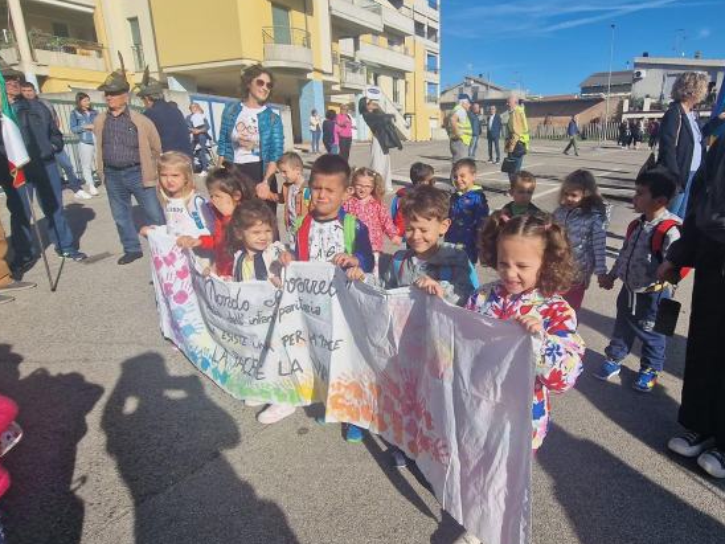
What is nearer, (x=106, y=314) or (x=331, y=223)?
(x=331, y=223)

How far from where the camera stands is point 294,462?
8.66ft

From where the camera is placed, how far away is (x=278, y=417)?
9.92 feet

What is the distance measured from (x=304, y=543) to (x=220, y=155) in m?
4.63

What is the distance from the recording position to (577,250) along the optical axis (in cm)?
328

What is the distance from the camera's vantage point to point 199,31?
2432cm

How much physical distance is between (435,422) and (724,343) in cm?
149

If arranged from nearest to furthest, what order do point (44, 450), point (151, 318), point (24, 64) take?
point (44, 450)
point (151, 318)
point (24, 64)

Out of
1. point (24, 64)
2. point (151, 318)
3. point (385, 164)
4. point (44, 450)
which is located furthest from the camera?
point (24, 64)

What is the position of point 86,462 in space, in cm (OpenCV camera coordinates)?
(-141, 99, 276)

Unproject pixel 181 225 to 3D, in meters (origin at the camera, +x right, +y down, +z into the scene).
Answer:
(-1.40, -0.37, 4.09)

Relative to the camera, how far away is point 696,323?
2.30 metres

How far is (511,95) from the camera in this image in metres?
9.24

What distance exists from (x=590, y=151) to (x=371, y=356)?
25.7 m

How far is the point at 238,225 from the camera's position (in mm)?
3441

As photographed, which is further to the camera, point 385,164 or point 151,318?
point 385,164

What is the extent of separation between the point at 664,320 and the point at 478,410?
5.09 ft

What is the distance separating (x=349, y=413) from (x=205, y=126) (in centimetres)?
1365

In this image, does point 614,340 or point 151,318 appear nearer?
point 614,340

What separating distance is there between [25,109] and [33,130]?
27 centimetres

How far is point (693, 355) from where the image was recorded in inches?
92.2

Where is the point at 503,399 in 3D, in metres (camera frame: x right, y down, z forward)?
(0.53, 0.47, 1.74)

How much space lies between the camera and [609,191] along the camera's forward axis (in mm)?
10922
